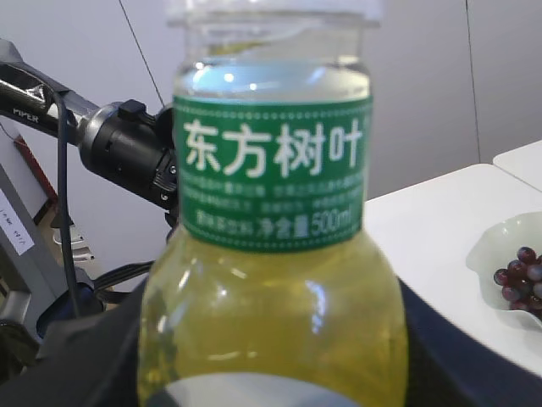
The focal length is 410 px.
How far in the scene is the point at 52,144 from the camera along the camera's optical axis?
1075 millimetres

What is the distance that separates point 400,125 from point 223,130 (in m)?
1.196

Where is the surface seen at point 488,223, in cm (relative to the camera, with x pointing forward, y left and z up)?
(67.2, -34.6, -5.7)

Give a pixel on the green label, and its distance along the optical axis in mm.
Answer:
(273,162), 70 mm

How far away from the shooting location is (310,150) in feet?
0.231

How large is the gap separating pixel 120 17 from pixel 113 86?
0.537ft

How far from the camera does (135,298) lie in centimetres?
9.6

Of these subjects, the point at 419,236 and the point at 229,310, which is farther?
the point at 419,236

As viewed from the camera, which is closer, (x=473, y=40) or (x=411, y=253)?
(x=411, y=253)

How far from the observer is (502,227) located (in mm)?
578

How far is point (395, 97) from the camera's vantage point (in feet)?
3.812

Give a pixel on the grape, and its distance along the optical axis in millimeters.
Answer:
(521, 275), 472 millimeters

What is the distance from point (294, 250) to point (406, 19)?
1.157 m

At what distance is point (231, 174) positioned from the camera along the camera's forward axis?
72 mm

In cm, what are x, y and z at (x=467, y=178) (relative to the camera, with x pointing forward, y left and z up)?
(80.5, -37.5, 1.8)

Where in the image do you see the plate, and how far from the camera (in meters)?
[495, 255], 0.560 meters

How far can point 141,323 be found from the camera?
3.37 inches

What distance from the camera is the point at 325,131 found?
0.230ft

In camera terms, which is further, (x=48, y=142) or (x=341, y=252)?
(x=48, y=142)

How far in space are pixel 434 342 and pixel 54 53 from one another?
1.128m
